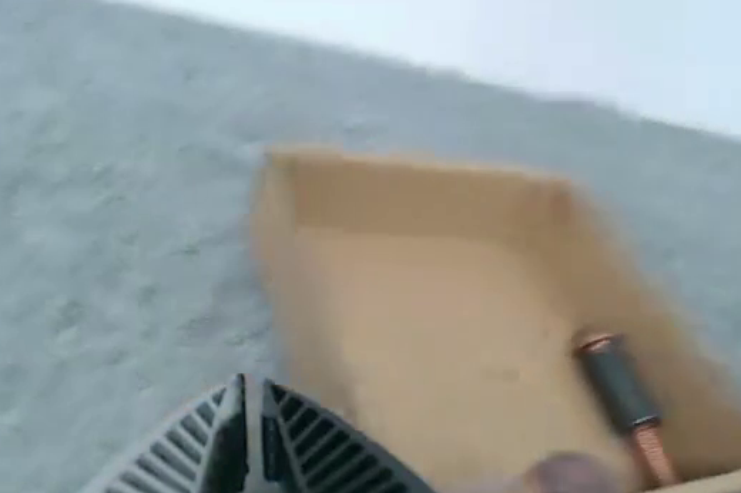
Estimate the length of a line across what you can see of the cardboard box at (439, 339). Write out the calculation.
True span ≈ 16.9 cm
Edge pixels: (275, 324), (719, 367)
Span in pixels = √((719 − 275)² + (367 − 324)²) = 446 px
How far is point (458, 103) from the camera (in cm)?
41.5
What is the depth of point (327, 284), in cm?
25.9
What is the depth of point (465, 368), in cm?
25.6
